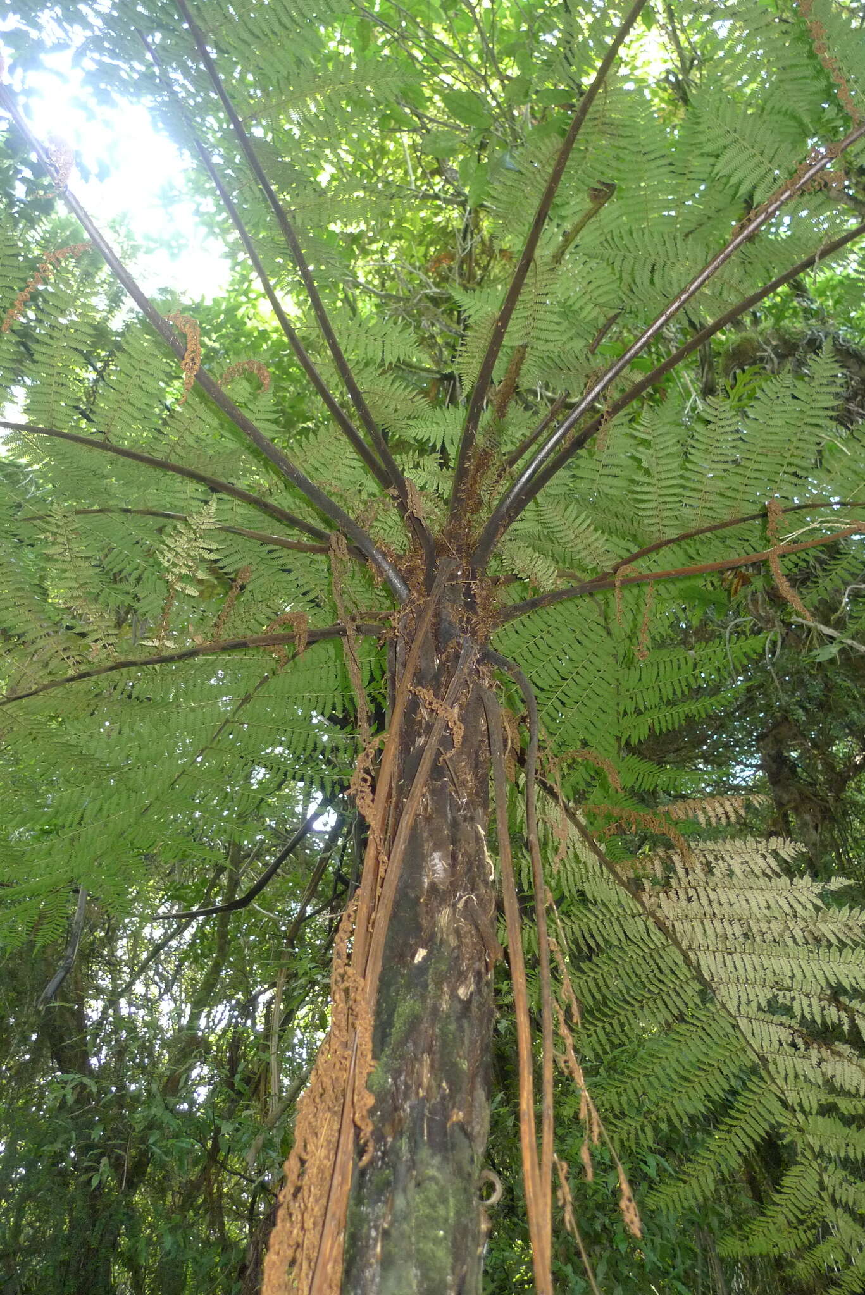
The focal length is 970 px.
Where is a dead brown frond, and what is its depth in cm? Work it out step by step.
Position in the image: (350, 635)
Endpoints: (335, 531), (366, 743)
Span in the image = √((366 - 335)² + (743 - 531)²) = 214 px
Real span ≈ 39.1 cm
Depth = focal length × real span / span in the image = 970 × 39.1 / 214 = 177.2 cm
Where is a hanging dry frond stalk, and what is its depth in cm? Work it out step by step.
Position in the image: (543, 936)
Endpoints: (512, 662), (548, 1247)
Span in the image = √((548 - 512)² + (1247 - 662)²) = 586 px
Real span ≈ 74.0 cm
Depth = focal length × real span / span in the image = 970 × 74.0 / 586 = 122.5 cm
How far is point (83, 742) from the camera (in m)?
2.243
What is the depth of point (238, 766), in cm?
247.4
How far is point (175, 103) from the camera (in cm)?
197.4
